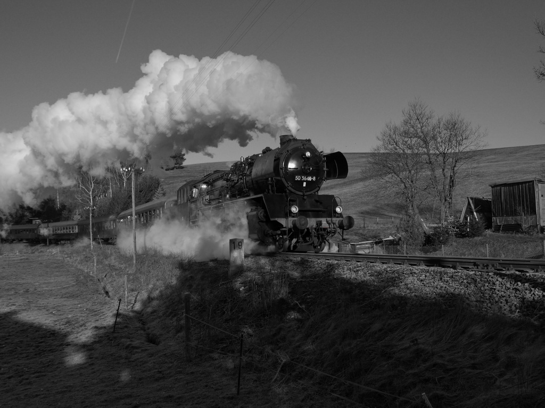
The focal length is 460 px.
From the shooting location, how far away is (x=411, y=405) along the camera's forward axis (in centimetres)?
539

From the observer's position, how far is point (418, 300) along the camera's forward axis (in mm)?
7922

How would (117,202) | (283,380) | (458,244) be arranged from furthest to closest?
(117,202), (458,244), (283,380)

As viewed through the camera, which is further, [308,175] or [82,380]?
[308,175]

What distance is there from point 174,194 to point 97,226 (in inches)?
725

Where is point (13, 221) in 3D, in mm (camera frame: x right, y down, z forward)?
(-29883, 1992, 52812)

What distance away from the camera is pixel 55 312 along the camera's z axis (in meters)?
13.4

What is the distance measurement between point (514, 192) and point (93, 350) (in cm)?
3074

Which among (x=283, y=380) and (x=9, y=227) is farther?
(x=9, y=227)

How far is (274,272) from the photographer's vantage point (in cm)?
1192

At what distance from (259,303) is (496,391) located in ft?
17.9

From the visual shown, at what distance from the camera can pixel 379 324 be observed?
7.39 m

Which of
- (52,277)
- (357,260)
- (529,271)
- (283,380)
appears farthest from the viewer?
(52,277)

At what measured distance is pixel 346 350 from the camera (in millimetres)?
6984

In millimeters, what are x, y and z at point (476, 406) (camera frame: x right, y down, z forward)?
(2245, 2227, 5043)

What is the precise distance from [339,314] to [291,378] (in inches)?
65.4

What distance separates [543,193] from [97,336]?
2961cm

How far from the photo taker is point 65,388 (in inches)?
290

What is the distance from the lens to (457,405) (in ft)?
17.0

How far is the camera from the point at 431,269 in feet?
31.6

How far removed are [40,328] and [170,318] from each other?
3284mm

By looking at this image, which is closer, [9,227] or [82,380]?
[82,380]

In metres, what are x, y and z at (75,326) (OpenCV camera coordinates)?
(-4.99, 3.11, 11.63)
